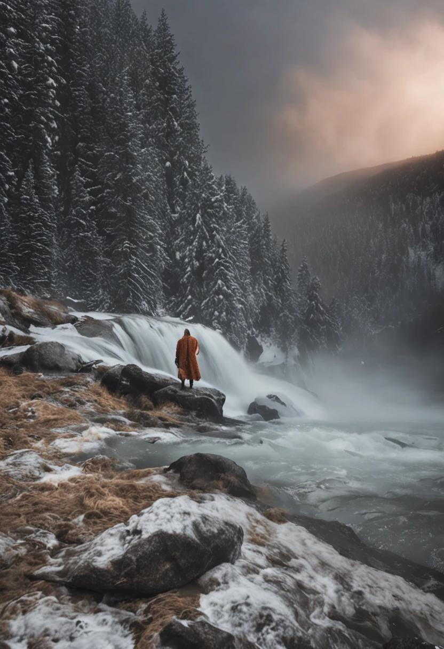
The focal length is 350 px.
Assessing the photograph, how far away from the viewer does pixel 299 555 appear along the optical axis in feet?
12.9

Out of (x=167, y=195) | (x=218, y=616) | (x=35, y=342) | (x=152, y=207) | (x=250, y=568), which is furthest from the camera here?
(x=167, y=195)

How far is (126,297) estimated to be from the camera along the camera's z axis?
24.6m

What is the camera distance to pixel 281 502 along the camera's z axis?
20.1 ft

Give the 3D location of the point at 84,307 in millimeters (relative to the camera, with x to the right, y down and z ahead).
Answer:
(-9804, -1233, 24594)

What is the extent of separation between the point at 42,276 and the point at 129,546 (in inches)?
846

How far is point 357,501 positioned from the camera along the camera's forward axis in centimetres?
689

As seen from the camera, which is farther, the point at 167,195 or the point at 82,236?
the point at 167,195

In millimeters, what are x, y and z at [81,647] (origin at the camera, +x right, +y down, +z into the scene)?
(-856, 1963, 2105)

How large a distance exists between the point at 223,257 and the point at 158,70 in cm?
2480

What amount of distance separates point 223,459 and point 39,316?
10.5m

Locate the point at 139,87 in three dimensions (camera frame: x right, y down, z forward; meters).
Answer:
(-9.40, -26.99, 39.47)

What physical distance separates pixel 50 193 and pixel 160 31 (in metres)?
28.8

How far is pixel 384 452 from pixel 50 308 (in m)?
14.3

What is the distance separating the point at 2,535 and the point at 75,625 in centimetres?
135

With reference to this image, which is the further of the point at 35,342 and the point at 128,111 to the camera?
the point at 128,111

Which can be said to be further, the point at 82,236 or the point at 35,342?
the point at 82,236

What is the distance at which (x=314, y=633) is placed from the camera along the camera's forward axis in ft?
8.87

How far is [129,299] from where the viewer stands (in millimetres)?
24453

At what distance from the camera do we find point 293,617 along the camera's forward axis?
9.04 ft

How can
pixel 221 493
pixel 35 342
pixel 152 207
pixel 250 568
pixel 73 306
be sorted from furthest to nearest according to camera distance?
1. pixel 152 207
2. pixel 73 306
3. pixel 35 342
4. pixel 221 493
5. pixel 250 568

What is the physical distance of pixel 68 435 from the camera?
21.2 feet

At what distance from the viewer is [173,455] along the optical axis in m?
6.98
